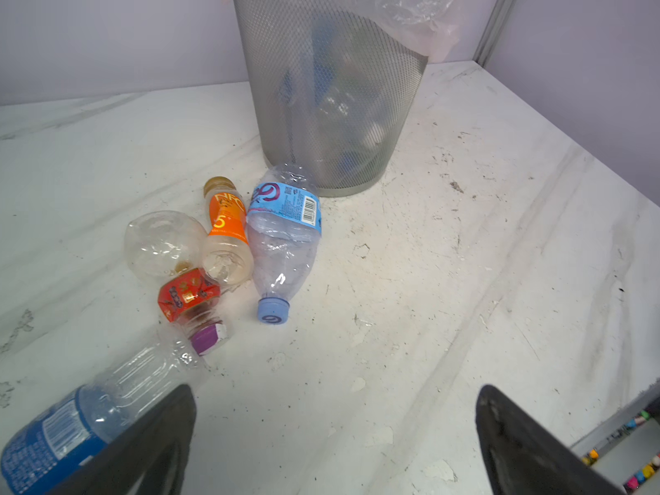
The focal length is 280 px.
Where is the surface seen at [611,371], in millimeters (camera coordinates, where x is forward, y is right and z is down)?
(310, 323, 133)

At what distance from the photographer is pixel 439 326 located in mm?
323

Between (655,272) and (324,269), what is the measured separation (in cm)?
48.9

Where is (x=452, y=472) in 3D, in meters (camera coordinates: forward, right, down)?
(0.250, 0.111, 0.189)

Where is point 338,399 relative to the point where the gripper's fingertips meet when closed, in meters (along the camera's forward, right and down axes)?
(0.181, 0.007, 0.090)

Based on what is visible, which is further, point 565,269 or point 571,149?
point 571,149

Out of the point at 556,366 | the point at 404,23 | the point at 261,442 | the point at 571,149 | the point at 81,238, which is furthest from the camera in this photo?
the point at 571,149

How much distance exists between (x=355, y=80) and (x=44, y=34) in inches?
21.15

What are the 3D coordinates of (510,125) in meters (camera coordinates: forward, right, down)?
(0.584, 0.390, -0.246)

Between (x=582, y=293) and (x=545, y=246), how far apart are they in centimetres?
7.5

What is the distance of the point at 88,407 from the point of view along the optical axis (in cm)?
20.9

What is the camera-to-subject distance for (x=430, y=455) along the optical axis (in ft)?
0.840

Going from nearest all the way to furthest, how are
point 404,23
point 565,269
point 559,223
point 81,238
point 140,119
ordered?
1. point 404,23
2. point 81,238
3. point 565,269
4. point 559,223
5. point 140,119

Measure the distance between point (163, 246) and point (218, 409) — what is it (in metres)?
0.162

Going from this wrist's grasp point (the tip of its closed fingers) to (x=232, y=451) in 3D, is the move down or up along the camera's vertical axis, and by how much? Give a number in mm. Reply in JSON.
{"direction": "down", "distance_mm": 117}

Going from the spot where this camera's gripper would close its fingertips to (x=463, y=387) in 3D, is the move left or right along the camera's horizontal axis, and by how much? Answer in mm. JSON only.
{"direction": "right", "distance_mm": 139}

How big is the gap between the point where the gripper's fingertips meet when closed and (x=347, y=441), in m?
0.201

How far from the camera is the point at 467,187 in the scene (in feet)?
1.519

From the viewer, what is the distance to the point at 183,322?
271 millimetres

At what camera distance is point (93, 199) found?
386 millimetres

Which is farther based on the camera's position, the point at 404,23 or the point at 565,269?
the point at 565,269

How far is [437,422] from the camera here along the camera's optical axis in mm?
271

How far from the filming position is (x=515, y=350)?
315 mm

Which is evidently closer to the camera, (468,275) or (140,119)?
(468,275)

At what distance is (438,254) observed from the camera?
0.381 m

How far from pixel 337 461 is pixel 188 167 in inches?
16.19

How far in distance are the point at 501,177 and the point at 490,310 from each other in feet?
0.853
